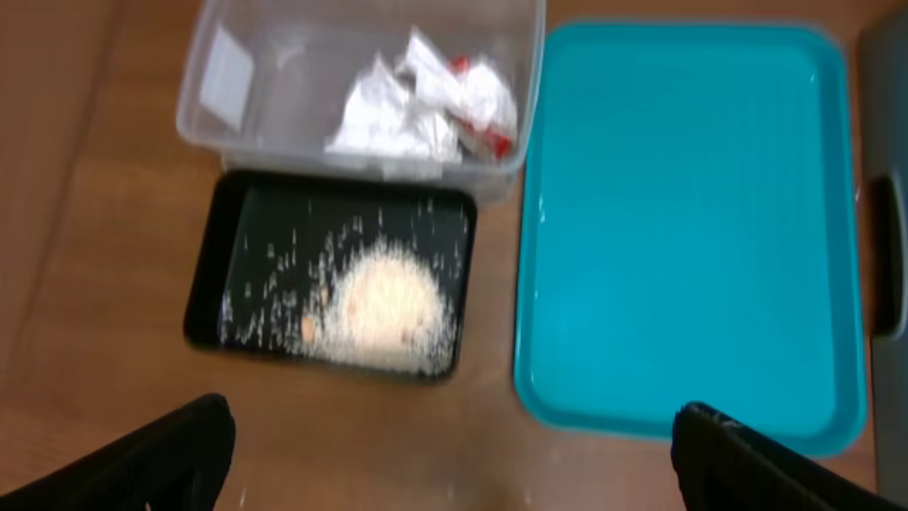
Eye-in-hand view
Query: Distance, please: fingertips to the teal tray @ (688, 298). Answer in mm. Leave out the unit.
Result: 411
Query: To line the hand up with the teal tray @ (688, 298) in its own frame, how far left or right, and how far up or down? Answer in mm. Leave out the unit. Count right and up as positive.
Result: 223, -158
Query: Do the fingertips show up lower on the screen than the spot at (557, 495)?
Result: no
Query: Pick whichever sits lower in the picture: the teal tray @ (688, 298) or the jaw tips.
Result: the jaw tips
